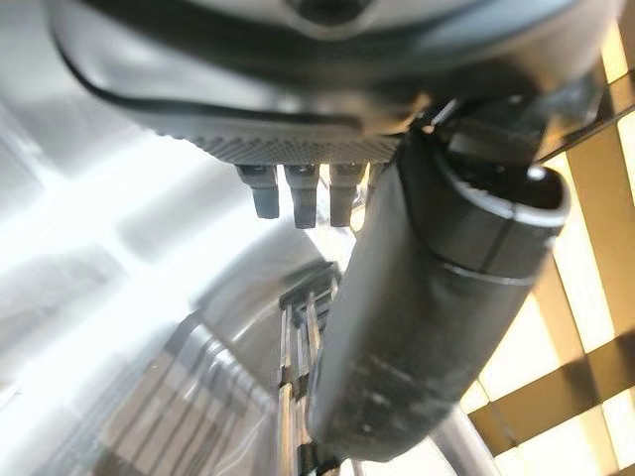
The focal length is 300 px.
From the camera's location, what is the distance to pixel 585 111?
2.12 inches

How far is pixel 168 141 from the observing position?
32.1 cm

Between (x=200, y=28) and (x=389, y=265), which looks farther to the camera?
(x=389, y=265)

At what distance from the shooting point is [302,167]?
10.0 centimetres

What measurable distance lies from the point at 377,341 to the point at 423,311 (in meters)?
0.016

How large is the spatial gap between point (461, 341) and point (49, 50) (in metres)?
0.401

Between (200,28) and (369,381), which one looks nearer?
(200,28)

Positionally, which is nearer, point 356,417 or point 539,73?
point 539,73

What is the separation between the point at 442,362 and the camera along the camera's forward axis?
69mm

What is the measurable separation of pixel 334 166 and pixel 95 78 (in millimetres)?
74

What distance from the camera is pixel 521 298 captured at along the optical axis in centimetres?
6.5

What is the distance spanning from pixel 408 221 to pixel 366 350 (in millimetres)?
39

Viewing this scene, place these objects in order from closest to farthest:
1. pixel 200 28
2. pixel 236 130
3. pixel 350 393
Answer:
pixel 200 28
pixel 236 130
pixel 350 393

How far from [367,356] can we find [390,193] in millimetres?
44

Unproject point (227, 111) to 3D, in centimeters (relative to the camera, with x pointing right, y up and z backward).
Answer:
(-1.9, 2.5, -5.6)

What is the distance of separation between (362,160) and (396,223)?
21 mm

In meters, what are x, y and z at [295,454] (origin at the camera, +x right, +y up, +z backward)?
(-0.023, -0.127, -0.187)

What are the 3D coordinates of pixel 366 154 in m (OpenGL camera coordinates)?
(0.008, 0.022, -0.069)

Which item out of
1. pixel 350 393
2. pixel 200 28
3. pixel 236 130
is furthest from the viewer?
pixel 350 393

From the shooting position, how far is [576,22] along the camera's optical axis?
1.60 inches

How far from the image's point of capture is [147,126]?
0.219ft

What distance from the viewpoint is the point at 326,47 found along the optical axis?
44mm

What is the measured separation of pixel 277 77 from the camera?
4.8 centimetres
